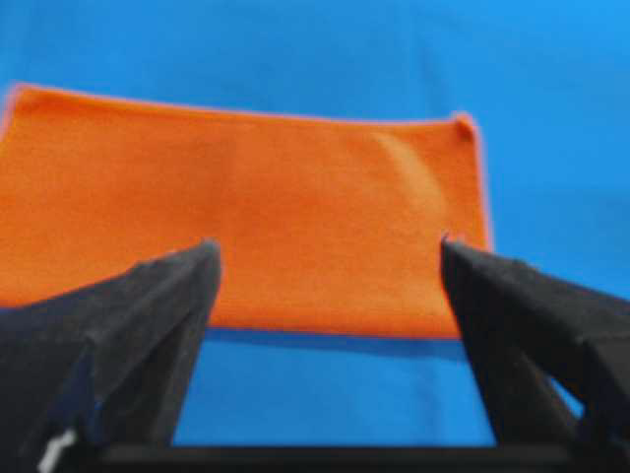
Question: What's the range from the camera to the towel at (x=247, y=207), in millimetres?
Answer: 362

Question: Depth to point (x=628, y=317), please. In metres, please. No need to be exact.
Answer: 0.09

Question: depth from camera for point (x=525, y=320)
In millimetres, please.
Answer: 106

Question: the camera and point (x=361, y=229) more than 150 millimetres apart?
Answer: yep

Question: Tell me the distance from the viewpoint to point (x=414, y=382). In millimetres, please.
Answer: 331

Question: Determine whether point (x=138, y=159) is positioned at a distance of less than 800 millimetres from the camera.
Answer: yep

